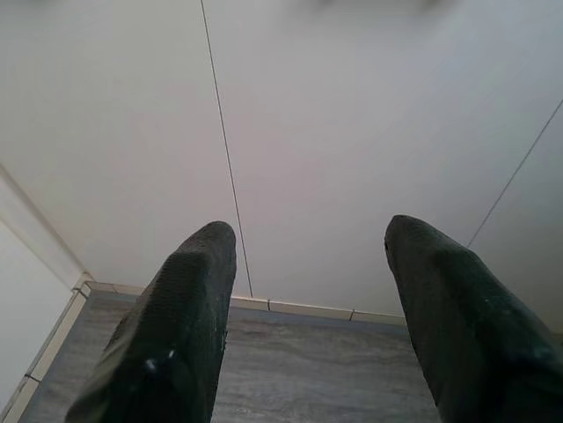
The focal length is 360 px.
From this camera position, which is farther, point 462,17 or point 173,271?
point 462,17

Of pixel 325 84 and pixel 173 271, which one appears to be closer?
pixel 173 271

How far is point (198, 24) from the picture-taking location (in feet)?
1.24

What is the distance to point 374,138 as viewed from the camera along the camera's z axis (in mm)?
454

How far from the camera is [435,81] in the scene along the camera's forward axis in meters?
0.38

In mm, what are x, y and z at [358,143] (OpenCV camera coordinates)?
(101, -81, 464)

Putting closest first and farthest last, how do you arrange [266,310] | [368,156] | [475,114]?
[475,114] < [368,156] < [266,310]

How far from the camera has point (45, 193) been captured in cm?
65.6

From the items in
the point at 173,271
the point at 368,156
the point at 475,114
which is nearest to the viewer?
the point at 173,271

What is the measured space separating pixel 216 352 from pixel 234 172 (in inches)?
18.87

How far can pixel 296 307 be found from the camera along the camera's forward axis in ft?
2.87

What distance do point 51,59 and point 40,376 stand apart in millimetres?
716

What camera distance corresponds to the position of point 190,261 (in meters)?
0.07

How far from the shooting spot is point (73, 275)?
2.841 ft

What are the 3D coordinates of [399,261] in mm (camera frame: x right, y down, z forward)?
(31, 14, 93)

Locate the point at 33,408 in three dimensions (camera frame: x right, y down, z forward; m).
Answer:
(-0.533, 0.437, 0.770)

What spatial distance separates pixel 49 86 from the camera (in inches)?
18.24

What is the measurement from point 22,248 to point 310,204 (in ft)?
1.93

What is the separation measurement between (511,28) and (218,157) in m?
0.37

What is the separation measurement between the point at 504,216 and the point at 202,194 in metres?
0.47

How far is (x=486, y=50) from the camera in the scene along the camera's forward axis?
0.35 metres

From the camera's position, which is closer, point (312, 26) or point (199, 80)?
point (312, 26)

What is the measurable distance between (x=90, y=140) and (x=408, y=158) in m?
0.46
